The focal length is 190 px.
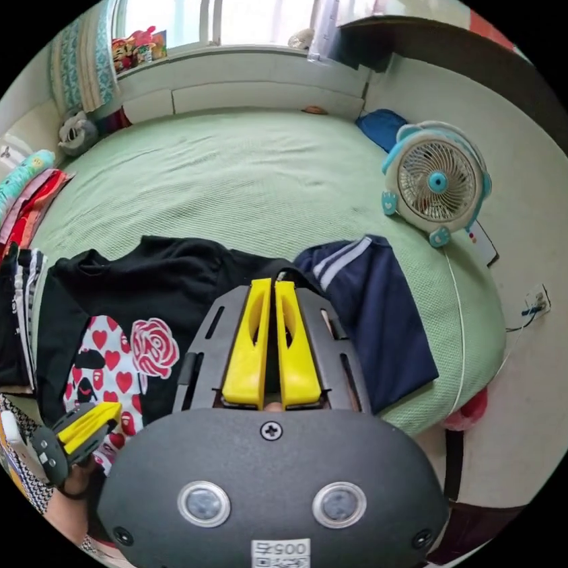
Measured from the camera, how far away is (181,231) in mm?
351

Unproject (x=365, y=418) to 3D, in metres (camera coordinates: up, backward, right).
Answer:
(-0.041, -0.046, 0.026)

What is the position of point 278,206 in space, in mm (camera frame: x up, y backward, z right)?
(172, -400, -12)

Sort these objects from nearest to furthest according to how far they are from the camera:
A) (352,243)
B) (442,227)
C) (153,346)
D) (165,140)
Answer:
(153,346), (352,243), (442,227), (165,140)

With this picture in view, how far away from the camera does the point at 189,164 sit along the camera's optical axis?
486mm

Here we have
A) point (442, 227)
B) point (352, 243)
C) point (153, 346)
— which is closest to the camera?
point (153, 346)

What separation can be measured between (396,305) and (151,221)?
1.759 feet

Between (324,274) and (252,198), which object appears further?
(252,198)

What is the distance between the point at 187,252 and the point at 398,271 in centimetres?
40.1

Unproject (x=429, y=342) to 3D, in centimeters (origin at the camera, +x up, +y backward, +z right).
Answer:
(-11.4, -29.8, 28.9)

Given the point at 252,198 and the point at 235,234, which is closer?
the point at 235,234

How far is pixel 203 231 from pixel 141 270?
5.62 inches

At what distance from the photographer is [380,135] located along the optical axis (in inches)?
28.09

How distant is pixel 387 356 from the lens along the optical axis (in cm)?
26.1

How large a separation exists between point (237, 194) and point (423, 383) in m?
0.545

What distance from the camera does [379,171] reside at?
0.584 metres

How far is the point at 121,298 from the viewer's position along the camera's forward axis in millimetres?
268

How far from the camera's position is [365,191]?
493 millimetres

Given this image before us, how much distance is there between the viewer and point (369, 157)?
64.5cm

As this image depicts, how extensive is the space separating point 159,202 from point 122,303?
0.868 ft

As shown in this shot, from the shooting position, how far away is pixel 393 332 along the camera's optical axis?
28.0 centimetres

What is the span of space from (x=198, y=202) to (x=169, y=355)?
33.1cm
